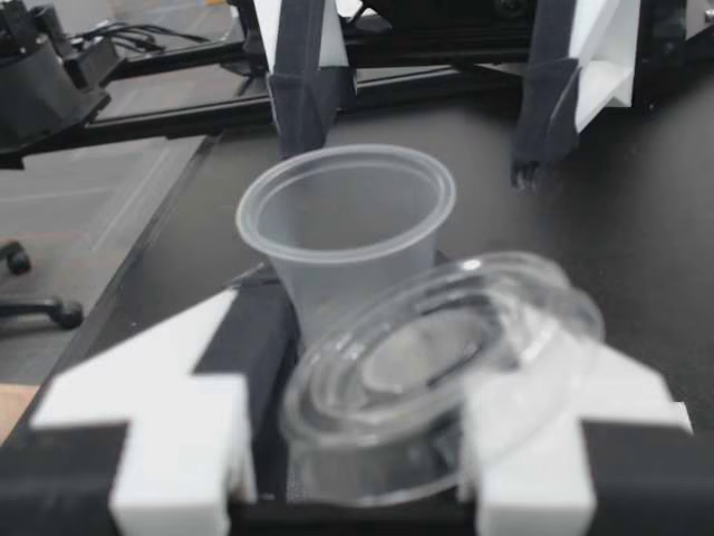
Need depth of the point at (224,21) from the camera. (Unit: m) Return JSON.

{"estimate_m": 3.217}

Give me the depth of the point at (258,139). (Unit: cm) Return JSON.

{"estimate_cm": 60.8}

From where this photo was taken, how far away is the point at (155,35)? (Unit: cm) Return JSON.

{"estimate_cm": 82.3}

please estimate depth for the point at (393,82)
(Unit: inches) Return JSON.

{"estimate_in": 23.0}

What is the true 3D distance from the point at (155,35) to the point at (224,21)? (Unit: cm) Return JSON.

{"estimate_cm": 257.6}

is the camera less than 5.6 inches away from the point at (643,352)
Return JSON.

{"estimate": false}

